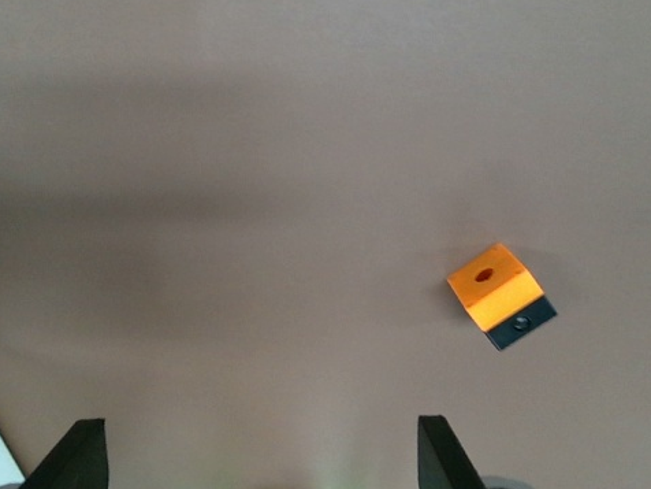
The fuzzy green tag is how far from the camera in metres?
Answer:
I can't spot any fuzzy green tag.
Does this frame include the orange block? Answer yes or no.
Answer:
Yes.
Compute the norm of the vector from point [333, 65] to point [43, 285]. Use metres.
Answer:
My estimate is 0.398 m.
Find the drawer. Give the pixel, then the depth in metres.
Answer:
I can't spot any drawer.
